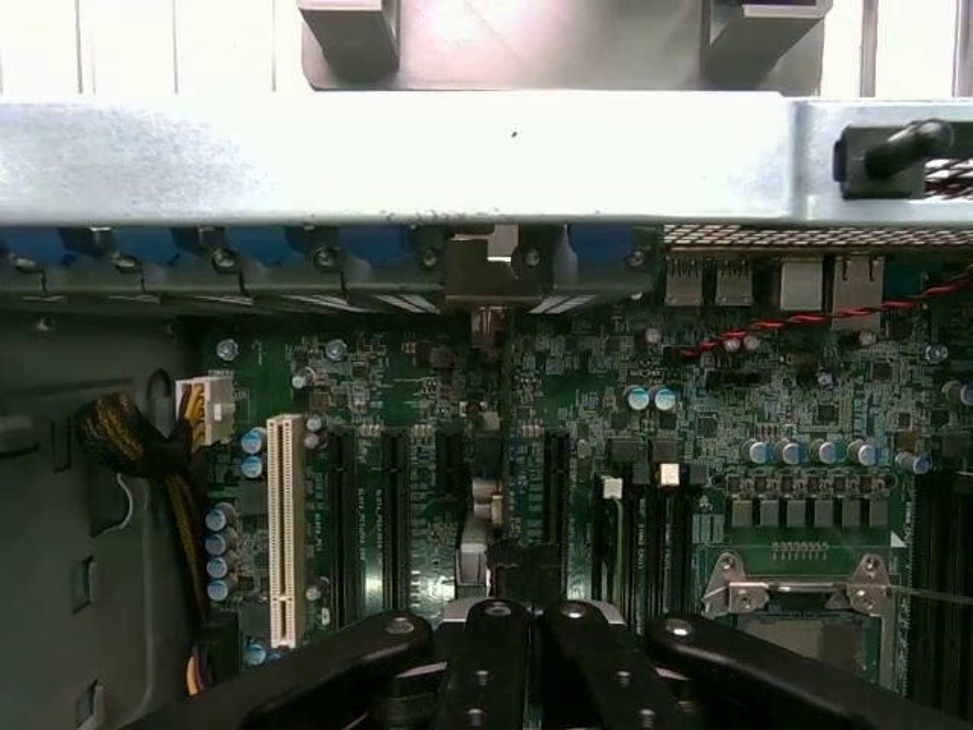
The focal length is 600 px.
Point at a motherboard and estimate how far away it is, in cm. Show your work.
Location: (599, 457)
Endpoints: (209, 492), (916, 496)
Apparent size = √((916 - 209)² + (496 - 492)²) = 707 px
Real size ≈ 27.2 cm
Distance from the camera = focal length × real size / apparent size = 600 × 27.2 / 707 = 23.1 cm
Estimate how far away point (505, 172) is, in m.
0.077
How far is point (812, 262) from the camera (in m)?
0.196
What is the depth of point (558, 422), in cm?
22.7
